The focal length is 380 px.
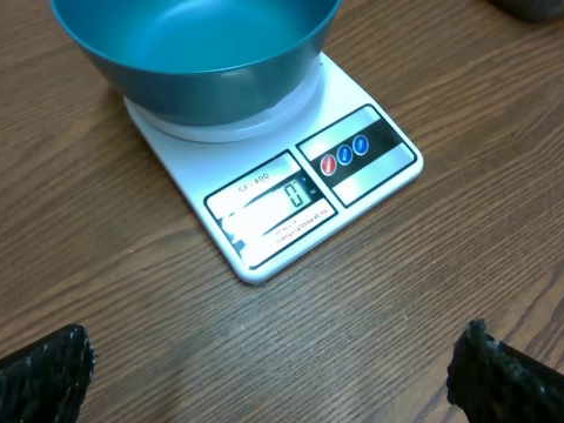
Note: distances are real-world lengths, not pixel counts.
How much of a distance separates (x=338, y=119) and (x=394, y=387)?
174mm

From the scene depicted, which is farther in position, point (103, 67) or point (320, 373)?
point (320, 373)

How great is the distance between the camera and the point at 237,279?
238mm

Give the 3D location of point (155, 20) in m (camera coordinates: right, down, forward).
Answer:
(-0.092, -0.139, 0.276)

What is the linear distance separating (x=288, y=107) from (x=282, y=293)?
120 mm

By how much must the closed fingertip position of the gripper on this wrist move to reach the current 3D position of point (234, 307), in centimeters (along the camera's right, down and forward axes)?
(-2.7, 2.4, 13.5)

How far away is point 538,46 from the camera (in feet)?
1.122

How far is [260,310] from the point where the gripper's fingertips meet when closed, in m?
0.137

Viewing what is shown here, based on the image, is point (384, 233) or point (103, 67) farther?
point (384, 233)

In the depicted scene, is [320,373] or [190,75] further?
[320,373]

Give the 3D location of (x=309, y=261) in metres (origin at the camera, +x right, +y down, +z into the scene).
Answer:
(0.018, 0.032, 0.245)

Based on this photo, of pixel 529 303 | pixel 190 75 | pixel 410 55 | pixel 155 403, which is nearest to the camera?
pixel 190 75

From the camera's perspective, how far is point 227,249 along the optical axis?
22.8 centimetres

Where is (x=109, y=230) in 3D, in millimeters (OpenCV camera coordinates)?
(-114, 13, 251)

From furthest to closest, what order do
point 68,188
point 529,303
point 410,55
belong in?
1. point 410,55
2. point 68,188
3. point 529,303

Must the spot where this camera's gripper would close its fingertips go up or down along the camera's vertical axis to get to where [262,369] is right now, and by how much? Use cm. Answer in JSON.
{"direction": "down", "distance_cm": 5.5}

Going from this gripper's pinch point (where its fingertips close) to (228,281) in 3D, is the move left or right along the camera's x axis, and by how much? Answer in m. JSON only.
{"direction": "left", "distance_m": 0.032}

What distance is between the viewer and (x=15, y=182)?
26.7 cm

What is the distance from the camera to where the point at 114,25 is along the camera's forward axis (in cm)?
24.9

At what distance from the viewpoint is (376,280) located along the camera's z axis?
240 millimetres

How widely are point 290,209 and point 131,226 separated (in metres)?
0.107

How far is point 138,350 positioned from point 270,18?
0.246 metres

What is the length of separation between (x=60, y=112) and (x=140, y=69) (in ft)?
0.522

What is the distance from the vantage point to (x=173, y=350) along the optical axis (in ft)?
0.716

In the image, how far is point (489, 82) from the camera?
0.320 m

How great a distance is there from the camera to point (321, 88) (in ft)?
0.915
